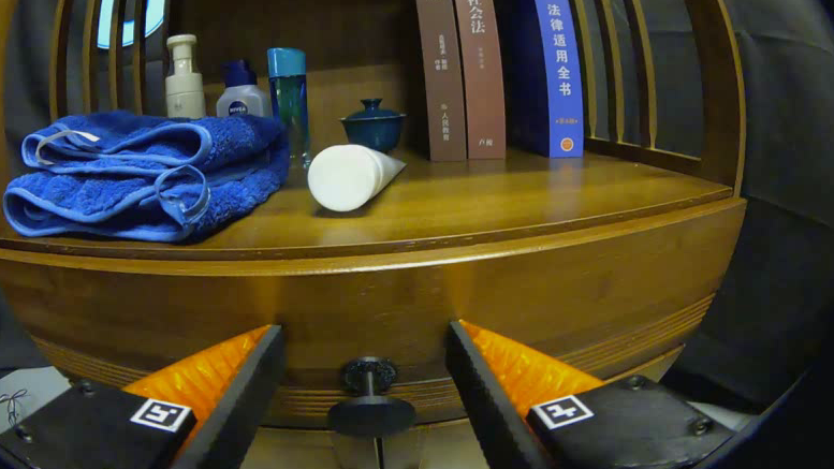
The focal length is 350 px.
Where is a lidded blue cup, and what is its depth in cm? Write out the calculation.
Pixel: (375, 125)
Edges: (348, 116), (403, 132)
Apparent size = √((403 - 348)² + (132 - 116)²) = 57 px
True size ≈ 6.2 cm
Depth = focal length × true size / apparent size = 350 × 6.2 / 57 = 38.1 cm
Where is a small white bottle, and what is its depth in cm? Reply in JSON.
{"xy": [240, 92], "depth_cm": 35.4}
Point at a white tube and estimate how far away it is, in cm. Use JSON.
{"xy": [352, 176], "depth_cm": 17.7}
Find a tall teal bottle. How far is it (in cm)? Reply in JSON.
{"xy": [288, 96], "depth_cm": 33.7}
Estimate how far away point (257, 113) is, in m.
0.363
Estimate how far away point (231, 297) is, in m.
0.131
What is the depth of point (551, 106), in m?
0.295
